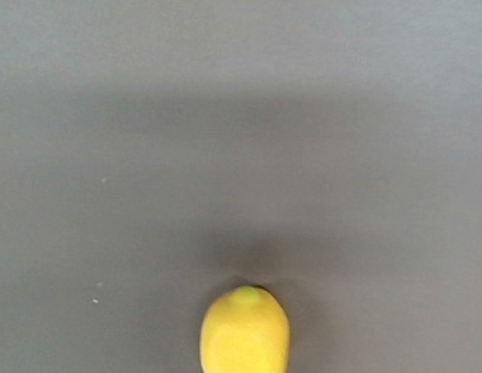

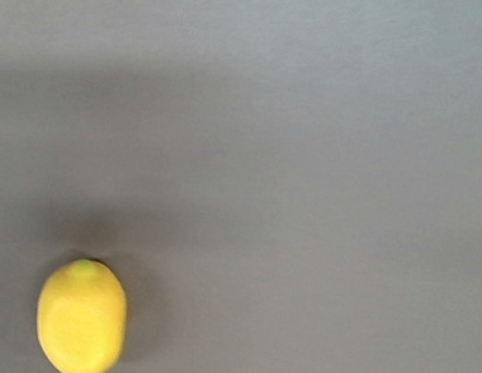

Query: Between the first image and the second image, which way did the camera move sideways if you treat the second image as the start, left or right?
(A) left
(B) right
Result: A
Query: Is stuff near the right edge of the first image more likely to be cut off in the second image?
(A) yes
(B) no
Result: B
